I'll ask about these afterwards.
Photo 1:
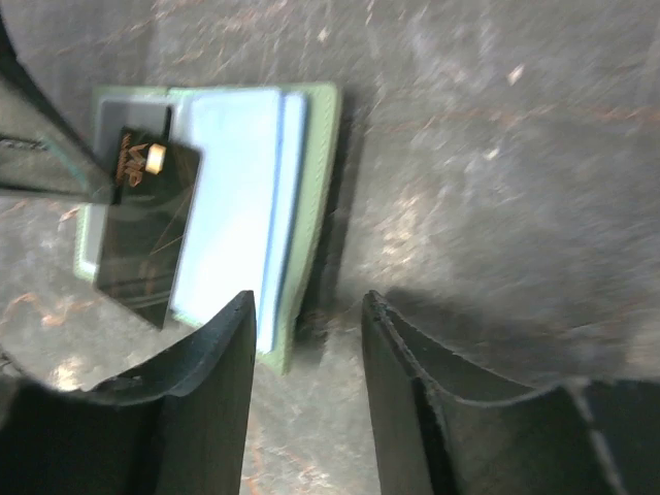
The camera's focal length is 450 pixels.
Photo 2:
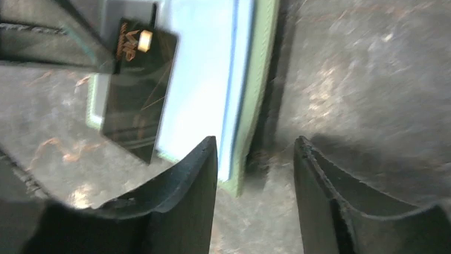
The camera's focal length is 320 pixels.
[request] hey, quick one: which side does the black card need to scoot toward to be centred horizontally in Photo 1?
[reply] right
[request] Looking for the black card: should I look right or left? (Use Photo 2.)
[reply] left
